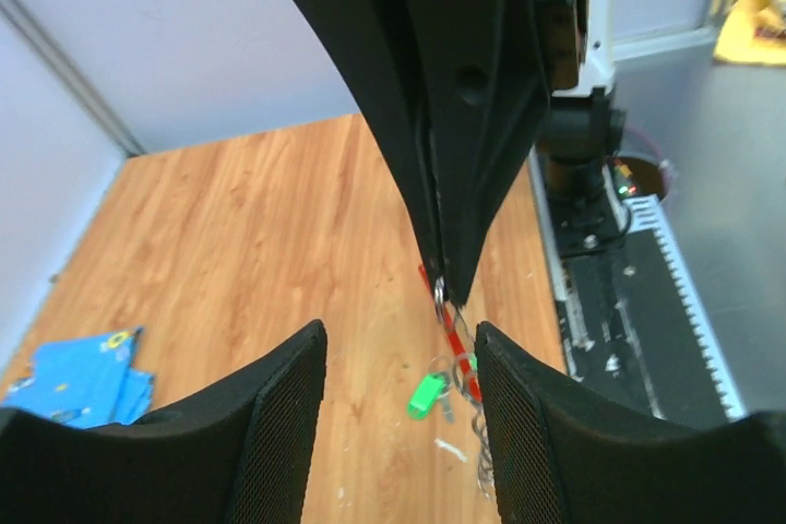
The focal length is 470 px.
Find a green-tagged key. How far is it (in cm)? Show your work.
Location: (427, 392)
Edge pixels: (411, 417), (438, 374)
Apparent size = √((438 − 411)² + (417 − 374)²) = 51 px
Real size ≈ 4.8 cm
Depth = focal length × real size / apparent size = 470 × 4.8 / 51 = 44.2 cm
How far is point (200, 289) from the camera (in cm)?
62.4
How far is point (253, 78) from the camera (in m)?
0.801
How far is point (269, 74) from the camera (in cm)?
79.5
